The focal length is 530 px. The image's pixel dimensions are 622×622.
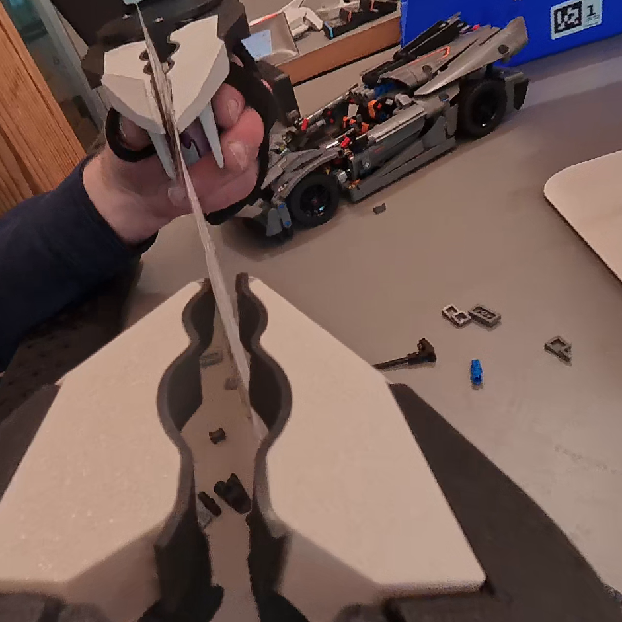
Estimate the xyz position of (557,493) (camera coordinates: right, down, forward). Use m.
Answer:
(0.097, 0.075, 0.233)

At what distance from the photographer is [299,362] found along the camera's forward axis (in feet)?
0.331

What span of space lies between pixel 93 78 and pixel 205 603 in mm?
252

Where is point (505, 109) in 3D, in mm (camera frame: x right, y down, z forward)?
(156, -169, 490)

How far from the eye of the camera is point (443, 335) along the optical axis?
0.322 meters

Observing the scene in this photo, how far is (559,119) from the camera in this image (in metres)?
0.476

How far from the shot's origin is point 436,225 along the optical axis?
41.0 centimetres

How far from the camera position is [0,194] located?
2.450 ft

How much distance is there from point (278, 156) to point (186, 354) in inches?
15.72

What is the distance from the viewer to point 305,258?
1.407 feet

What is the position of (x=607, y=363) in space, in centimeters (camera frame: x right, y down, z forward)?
(13.6, 2.6, 27.8)

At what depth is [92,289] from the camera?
1.462 ft

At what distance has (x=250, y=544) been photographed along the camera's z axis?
0.237 meters

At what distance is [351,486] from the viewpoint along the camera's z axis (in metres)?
0.076
